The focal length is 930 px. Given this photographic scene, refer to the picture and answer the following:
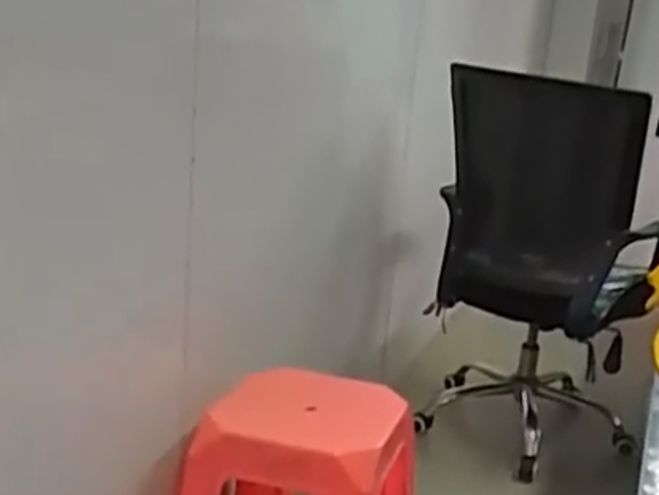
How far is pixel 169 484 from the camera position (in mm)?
1500

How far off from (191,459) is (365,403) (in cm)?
28.5

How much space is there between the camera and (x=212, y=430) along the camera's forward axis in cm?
138.7

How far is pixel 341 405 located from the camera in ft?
4.849

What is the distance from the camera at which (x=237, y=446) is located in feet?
4.515

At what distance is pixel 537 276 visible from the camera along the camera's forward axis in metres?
2.247

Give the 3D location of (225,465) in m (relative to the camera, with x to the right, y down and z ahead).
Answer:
(-0.156, 0.327, 1.392)

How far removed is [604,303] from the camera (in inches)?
83.02

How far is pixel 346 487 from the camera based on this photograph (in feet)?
4.331

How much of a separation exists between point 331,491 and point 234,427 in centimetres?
18.0

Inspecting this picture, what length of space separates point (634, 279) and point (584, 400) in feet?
1.641

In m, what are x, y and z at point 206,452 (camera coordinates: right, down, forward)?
(-0.183, 0.306, 1.387)

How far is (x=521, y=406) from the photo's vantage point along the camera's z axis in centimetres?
239.3

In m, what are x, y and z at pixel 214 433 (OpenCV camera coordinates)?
(-0.170, 0.277, 1.385)

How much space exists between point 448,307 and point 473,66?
62.0cm

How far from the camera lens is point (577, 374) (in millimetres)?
2455
